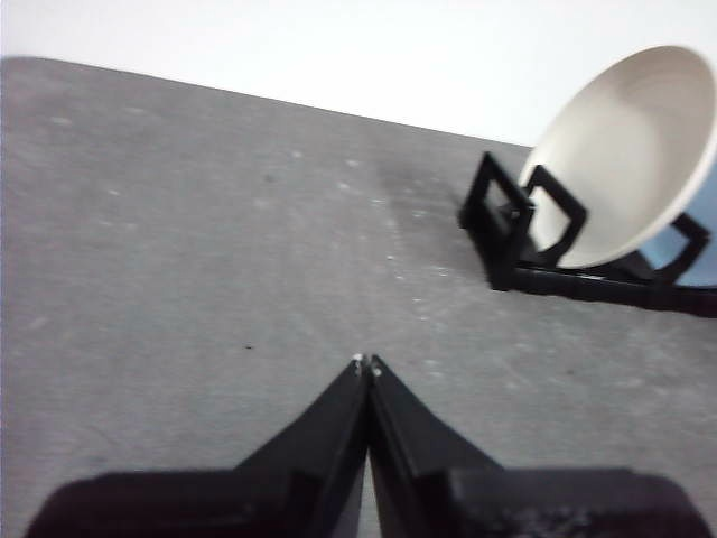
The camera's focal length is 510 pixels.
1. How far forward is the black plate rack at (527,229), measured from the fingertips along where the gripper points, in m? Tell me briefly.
0.281 m.
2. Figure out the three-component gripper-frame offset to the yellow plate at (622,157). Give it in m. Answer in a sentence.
That's 0.229 m right, 0.006 m up and 0.349 m forward.
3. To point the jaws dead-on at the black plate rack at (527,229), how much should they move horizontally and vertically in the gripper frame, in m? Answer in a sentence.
To center the black plate rack at (527,229) on the tool axis, the gripper moves 0.129 m right and 0.041 m down.
